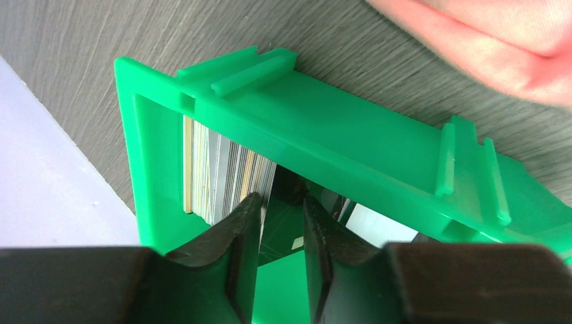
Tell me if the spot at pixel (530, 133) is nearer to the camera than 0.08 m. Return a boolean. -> False
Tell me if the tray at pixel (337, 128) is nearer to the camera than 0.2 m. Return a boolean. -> True
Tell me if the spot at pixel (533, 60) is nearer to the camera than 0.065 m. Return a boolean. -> False
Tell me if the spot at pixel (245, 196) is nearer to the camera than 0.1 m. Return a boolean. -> False
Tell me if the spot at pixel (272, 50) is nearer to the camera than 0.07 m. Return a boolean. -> False
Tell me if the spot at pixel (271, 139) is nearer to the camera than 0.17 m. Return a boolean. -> True
